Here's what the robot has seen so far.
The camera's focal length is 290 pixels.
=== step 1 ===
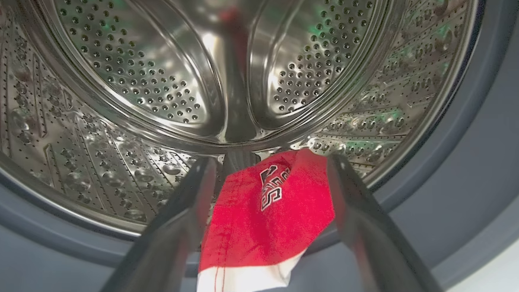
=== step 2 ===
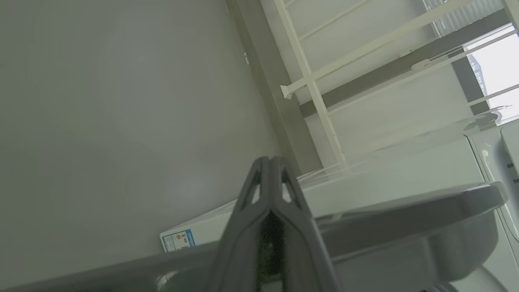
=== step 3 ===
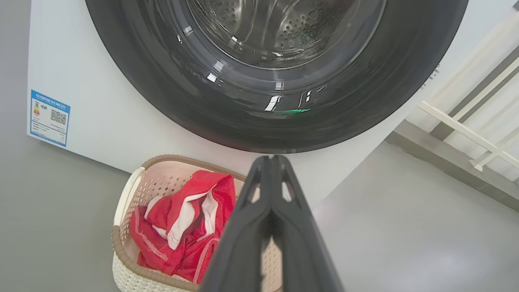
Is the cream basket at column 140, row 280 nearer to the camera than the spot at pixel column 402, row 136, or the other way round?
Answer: cream basket at column 140, row 280
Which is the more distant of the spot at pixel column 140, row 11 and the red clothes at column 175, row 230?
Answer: red clothes at column 175, row 230
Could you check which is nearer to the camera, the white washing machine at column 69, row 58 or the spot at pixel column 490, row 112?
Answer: white washing machine at column 69, row 58
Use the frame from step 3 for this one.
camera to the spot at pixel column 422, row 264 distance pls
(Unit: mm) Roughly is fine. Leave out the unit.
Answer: 893
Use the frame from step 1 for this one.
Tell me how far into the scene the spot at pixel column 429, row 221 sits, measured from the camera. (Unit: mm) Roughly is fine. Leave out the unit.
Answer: 161
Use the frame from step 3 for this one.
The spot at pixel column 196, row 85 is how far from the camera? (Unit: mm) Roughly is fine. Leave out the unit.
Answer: 449
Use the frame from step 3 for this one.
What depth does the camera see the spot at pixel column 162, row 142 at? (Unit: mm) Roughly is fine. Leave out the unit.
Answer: 552
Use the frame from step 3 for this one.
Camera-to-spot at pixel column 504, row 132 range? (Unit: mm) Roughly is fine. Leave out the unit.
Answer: 1493
